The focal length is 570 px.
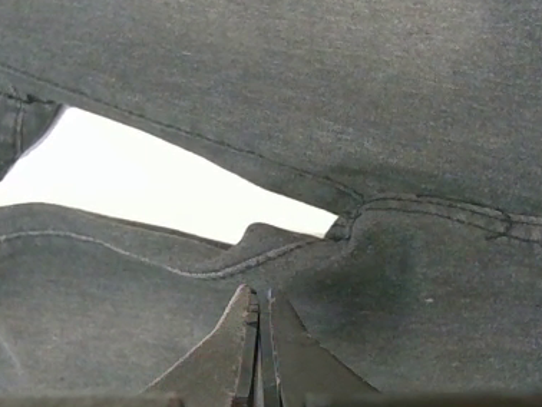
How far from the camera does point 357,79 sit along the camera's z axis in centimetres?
22.5

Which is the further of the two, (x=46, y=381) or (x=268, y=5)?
(x=46, y=381)

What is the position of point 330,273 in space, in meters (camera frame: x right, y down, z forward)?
(0.022, 0.026, 0.214)

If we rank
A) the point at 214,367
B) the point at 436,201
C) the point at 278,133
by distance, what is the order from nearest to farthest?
the point at 214,367 < the point at 436,201 < the point at 278,133

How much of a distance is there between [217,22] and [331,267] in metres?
0.121

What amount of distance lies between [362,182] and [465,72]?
56 millimetres

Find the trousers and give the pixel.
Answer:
[432, 52]

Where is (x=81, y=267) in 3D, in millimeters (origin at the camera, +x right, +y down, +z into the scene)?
(-92, 31, 270)

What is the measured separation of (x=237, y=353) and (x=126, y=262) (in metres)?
0.175

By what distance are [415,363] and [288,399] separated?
14.7 centimetres

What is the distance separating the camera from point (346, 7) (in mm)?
227

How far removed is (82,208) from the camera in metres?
0.278

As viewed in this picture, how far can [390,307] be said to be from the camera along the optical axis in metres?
0.211

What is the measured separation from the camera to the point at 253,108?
24.4 cm

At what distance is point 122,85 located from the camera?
274 mm

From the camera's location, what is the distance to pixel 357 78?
0.225m

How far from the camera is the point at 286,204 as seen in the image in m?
0.237

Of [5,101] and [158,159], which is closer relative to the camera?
[158,159]
